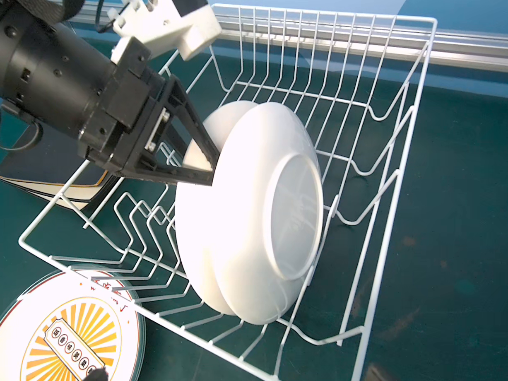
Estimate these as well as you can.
Relative to the jaws, the side-to-side position of the sunburst plate @ column 59, row 359 is 19.4 cm to the left.
Projected onto the approach axis, the distance from the fingertips to the sunburst plate @ column 59, row 359 comes to 15.9 cm.
